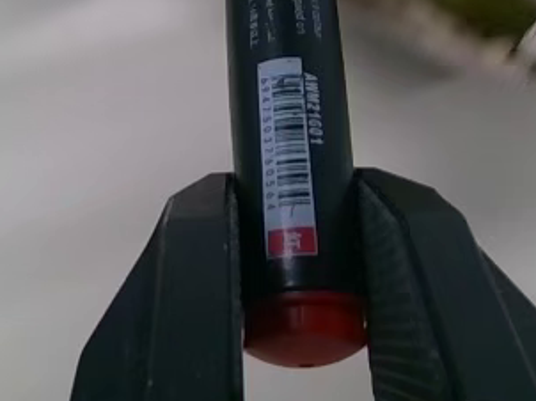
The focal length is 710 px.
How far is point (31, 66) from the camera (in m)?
0.218
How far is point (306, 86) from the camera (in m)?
0.094
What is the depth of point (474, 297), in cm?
6.6
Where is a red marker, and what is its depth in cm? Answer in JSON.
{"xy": [304, 309], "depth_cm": 8.0}
